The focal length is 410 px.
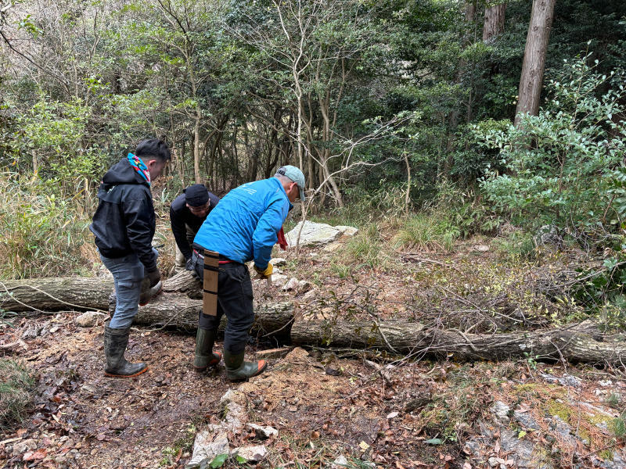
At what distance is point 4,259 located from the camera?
16.0ft

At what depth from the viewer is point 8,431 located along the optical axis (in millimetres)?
2570

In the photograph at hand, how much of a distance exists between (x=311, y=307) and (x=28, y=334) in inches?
108

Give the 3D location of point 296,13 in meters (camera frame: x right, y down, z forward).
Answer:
(-0.34, -4.65, 8.60)

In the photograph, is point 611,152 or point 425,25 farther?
point 425,25

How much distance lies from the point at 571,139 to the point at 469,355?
8.71 ft

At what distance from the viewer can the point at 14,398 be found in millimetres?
2652

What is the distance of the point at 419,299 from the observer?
4.04 m

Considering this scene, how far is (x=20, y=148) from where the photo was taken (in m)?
6.81

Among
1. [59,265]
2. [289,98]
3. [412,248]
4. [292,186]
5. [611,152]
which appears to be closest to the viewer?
[292,186]

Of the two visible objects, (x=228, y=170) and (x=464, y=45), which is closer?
(x=464, y=45)

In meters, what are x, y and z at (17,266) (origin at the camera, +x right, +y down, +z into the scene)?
(-3.53, 0.38, 4.89)

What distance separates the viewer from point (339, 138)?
33.2 ft

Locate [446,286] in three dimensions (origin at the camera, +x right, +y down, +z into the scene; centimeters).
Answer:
(131, 51, 401)

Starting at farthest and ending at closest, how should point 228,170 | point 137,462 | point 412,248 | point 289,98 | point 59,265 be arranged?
1. point 228,170
2. point 289,98
3. point 412,248
4. point 59,265
5. point 137,462

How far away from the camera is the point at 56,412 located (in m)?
2.81

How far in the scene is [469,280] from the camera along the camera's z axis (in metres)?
4.13

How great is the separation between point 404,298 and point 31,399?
11.0 ft

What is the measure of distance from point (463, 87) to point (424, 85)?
34.9 inches

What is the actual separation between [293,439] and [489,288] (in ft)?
7.44

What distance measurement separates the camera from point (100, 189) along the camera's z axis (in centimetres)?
302

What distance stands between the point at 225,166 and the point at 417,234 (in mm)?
9523

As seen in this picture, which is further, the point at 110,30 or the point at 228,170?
the point at 228,170
